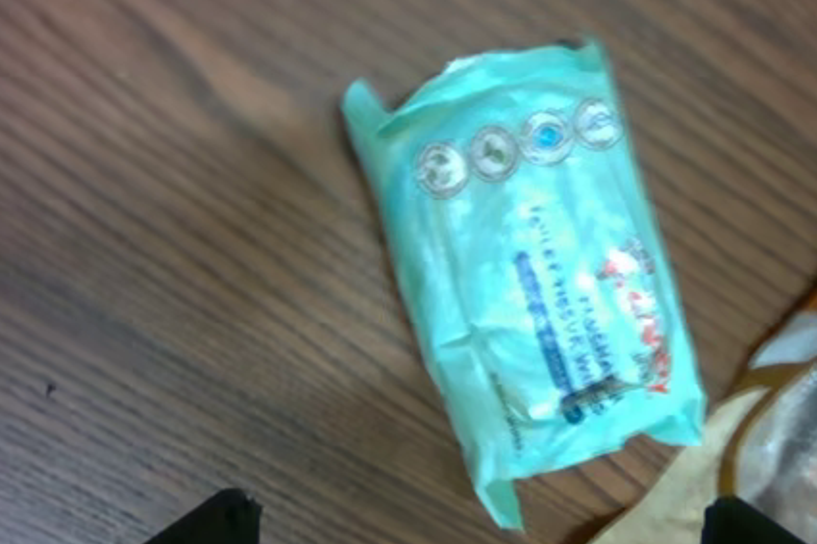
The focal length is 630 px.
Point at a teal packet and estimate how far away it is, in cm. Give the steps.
Location: (537, 291)
Edge pixels: (465, 59), (594, 455)
Apparent span = √((594 - 465)² + (455 - 59)²) = 416 px
Real span ≈ 11.6 cm
Depth = focal length × real span / apparent span = 630 × 11.6 / 416 = 17.6 cm
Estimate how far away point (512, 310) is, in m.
0.17
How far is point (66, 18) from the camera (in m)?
0.15
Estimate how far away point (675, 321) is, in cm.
17.7
